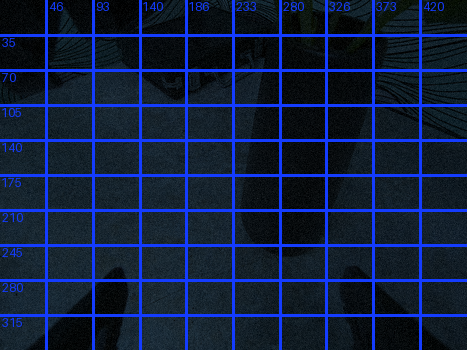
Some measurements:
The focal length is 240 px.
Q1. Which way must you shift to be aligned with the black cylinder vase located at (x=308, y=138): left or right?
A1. right

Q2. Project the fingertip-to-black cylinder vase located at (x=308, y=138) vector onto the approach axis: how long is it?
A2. 9.1 cm

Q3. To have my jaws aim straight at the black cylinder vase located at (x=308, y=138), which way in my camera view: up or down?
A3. up

